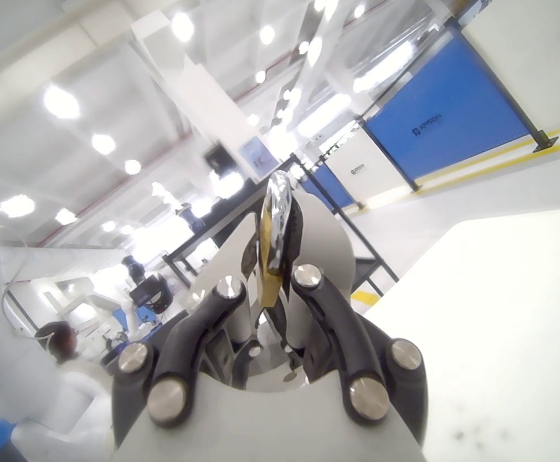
**Question:** Point (47, 225) is less than 11m from camera, true?
**Answer:** yep

**Question:** Would you say point (512, 240) is behind point (483, 72), depth-wise, from the camera's view?
**Answer:** nope

**Question:** what depth is point (127, 218) at
(in m) Round it. Number only.
**Answer:** 6.7

**Question:** Farther one, point (310, 6) or point (277, 67)?
**Answer:** point (277, 67)

**Question:** Determine the distance from point (127, 218) to point (310, 6). (in m) Round it. Number only.
**Answer:** 6.4

**Question:** How far off is point (311, 26) from whoever took this picture? (in m) Round it. Number only.
**Answer:** 5.4

